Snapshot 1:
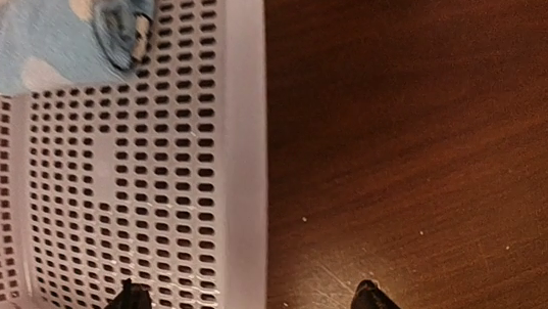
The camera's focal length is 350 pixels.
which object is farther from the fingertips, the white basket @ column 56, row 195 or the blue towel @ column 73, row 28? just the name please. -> the white basket
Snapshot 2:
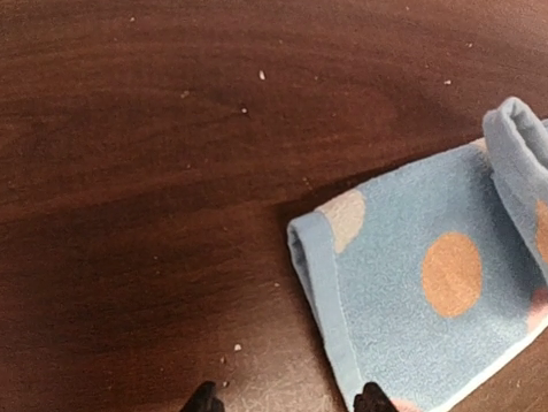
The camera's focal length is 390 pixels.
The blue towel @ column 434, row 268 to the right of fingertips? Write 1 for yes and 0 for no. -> 1
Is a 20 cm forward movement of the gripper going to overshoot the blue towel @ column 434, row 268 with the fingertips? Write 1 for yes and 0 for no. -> 1
